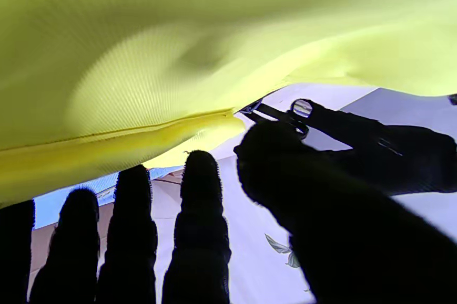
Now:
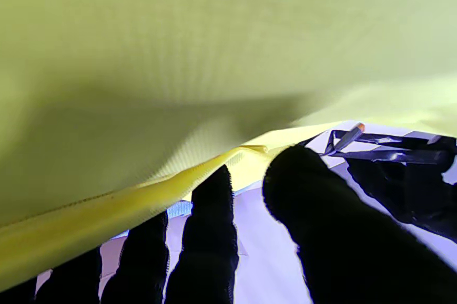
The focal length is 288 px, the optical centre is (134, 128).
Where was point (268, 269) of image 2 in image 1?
[236, 230]
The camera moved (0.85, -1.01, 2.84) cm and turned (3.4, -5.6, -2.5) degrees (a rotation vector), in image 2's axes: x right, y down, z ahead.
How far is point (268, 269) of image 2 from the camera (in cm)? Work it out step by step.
Match in image 1: (236, 230)
Lens distortion: small
Without the rotation = (236, 230) rotated by (-3.4, 5.6, 2.5) degrees = (267, 260)
Disparity in y = 260 - 269 = -9 px, too small to triangulate
Depth ≈ 67.5 cm
